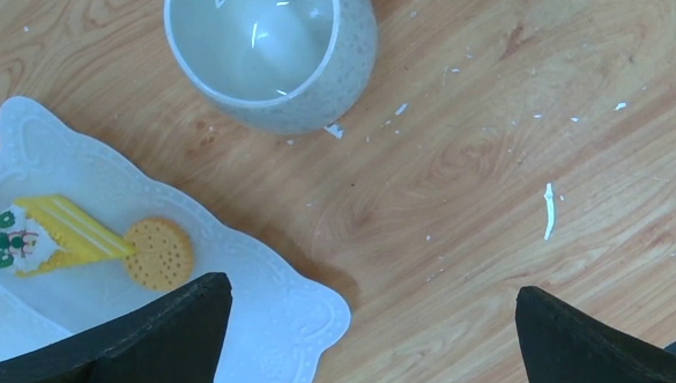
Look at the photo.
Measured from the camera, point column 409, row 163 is 301 mm away.
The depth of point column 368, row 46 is 244 mm.
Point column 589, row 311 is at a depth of 288 mm.
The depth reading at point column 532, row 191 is 289 mm.
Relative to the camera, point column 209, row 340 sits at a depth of 132 mm.
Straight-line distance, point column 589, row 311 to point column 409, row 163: 142 mm.
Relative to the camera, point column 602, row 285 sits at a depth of 286 mm.
